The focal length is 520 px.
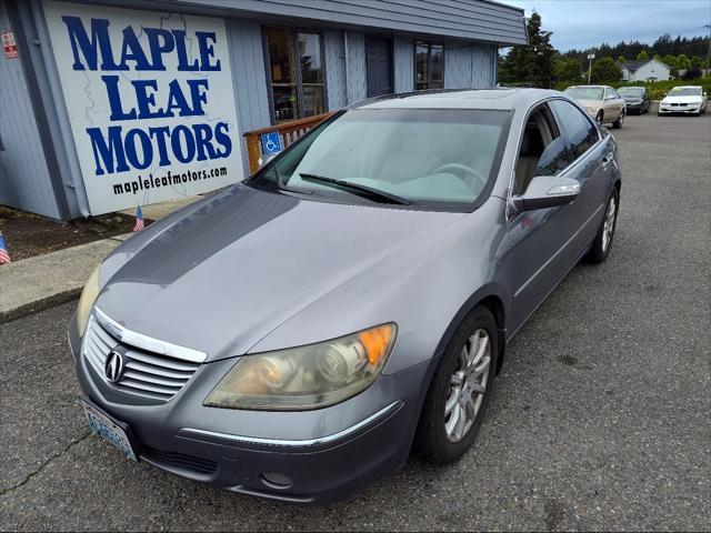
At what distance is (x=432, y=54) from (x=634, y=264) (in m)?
8.66

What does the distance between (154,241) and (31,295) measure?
7.04 ft

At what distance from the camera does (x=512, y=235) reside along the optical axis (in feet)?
8.14

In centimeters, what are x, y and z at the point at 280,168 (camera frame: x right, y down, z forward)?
(-46, -60, 318)

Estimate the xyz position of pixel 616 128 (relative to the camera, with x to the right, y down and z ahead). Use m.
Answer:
(9.66, -5.13, 19.30)

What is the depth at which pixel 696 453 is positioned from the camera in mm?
2277

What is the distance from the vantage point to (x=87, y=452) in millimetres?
2387

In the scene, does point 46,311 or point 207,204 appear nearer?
point 207,204

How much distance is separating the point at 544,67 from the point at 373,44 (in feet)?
129

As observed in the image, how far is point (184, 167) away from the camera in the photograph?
7.14 m

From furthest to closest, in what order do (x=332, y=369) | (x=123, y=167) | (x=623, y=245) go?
(x=123, y=167) → (x=623, y=245) → (x=332, y=369)

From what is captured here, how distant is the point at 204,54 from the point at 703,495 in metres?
7.16

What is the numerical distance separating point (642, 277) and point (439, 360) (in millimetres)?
3262

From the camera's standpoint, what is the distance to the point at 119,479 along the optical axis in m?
2.21

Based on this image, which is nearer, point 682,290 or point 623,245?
point 682,290

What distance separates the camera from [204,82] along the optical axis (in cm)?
713

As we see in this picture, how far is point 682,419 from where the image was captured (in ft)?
8.25

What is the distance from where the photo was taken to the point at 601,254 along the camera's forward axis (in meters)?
4.57

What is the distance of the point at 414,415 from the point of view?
1851 millimetres

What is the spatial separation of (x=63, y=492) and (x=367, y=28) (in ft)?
28.6

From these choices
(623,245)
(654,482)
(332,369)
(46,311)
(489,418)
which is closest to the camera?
(332,369)

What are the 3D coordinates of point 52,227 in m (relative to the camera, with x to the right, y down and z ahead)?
(-3.54, -0.46, 6.09)

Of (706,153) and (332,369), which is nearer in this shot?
(332,369)
